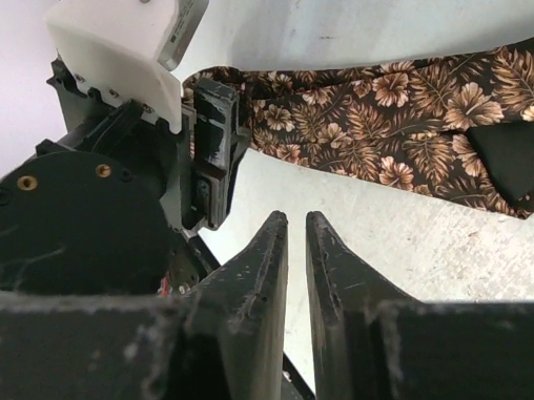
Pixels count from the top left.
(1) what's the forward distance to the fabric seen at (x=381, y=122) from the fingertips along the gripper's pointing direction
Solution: About 10.4 cm.
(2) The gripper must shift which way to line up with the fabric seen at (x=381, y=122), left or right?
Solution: Right.
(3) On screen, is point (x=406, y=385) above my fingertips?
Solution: No.
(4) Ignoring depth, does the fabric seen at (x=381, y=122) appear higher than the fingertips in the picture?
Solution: Yes.
